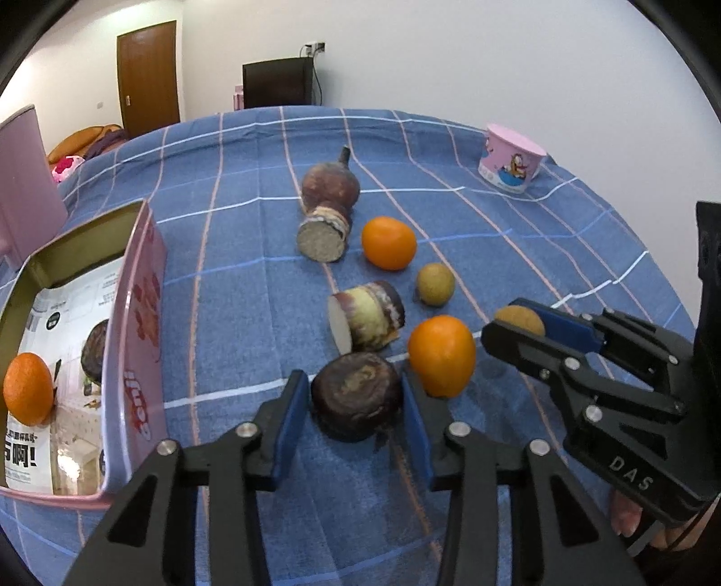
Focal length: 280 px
- which is deeper the mug located at (512, 158) or the worktop located at (225, 289)
= mug
- Does the dark round fruit located at (356, 395) have a width larger than 2 cm?
= Yes
- The pink tin located at (135, 325) is how far from the camera, in centimetres?
= 10.5
- Depth of the dark round fruit located at (356, 395) from the viewer, in centimetres?
= 10.4
